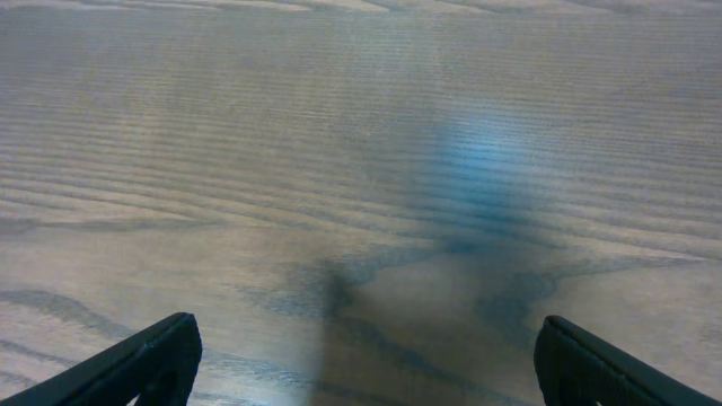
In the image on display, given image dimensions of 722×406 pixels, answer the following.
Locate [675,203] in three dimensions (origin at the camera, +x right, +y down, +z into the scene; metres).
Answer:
(0.166, 0.000, 0.194)

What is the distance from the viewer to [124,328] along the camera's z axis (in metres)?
0.188

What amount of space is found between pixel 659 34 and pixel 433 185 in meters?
0.194

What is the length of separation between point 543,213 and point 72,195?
0.280 meters

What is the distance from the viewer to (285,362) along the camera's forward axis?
0.175m

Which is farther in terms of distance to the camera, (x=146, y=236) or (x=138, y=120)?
(x=138, y=120)

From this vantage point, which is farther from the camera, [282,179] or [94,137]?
[94,137]

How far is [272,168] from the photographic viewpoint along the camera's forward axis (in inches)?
8.76

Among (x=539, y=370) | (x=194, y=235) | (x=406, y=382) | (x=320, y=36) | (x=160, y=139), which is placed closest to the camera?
(x=539, y=370)

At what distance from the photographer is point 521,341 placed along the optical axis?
17.1 centimetres

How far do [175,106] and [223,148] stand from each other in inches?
2.16

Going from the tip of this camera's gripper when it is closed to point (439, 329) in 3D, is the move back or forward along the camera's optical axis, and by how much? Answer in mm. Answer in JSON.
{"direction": "forward", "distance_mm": 81}

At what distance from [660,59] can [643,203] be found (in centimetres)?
11.1

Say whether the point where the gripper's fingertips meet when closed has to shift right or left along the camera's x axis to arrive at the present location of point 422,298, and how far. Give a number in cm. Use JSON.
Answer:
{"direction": "right", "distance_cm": 3.0}

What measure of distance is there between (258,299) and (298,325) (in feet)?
0.083

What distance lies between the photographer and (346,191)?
0.212 metres

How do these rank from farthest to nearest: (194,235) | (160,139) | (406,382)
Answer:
1. (160,139)
2. (194,235)
3. (406,382)

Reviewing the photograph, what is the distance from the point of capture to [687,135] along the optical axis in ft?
0.691

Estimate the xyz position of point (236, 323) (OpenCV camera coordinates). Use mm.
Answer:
(-65, 61, 185)

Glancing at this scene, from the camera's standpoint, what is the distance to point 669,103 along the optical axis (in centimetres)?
22.1

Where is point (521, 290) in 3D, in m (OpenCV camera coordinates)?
(0.078, 0.043, 0.181)

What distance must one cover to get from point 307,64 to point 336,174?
9.3 cm

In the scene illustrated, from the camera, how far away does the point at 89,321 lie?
0.627ft

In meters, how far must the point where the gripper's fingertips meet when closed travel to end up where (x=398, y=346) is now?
0.088

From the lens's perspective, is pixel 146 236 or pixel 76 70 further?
pixel 76 70

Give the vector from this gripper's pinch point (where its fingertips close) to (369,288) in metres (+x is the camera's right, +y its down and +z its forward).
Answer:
(0.004, 0.009, 0.092)

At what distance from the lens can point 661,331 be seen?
0.551 ft
